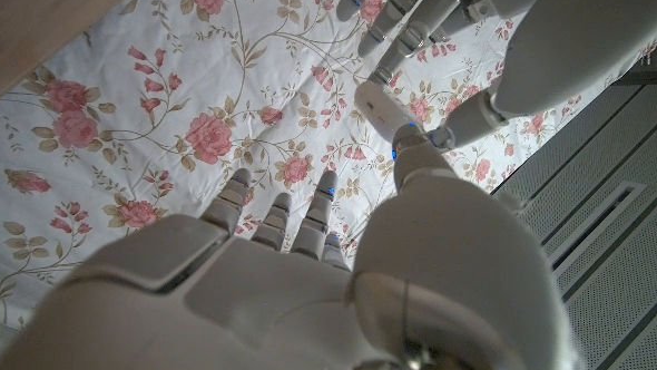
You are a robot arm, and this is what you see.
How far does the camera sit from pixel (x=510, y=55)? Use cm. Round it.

12

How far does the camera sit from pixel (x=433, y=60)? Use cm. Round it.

58

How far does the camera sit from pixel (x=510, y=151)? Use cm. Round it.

76

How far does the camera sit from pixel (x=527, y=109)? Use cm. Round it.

12

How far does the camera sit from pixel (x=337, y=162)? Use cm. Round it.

59

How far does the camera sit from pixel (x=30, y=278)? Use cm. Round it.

42

